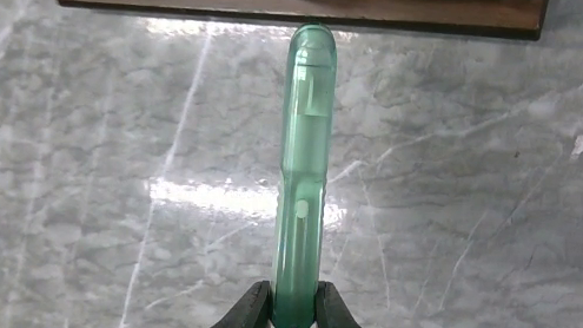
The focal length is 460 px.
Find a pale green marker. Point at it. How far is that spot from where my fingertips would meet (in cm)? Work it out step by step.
Where the fingertips would meet: pixel (292, 292), depth ~ 14.9 cm
Pale green marker: pixel (312, 59), depth ~ 11.8 cm
Ahead = object depth - fingertip depth = 11.8 - 14.9 = -3.1 cm
Right of the fingertips ~ 0.6 cm
Down from the fingertips ~ -6.3 cm
Straight-line distance = sqrt(ahead**2 + right**2 + down**2) = sqrt((-3.1)**2 + 0.6**2 + (-6.3)**2) = 7.0 cm
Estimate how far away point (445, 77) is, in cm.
17.7
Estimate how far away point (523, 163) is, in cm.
17.8
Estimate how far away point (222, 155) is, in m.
0.218
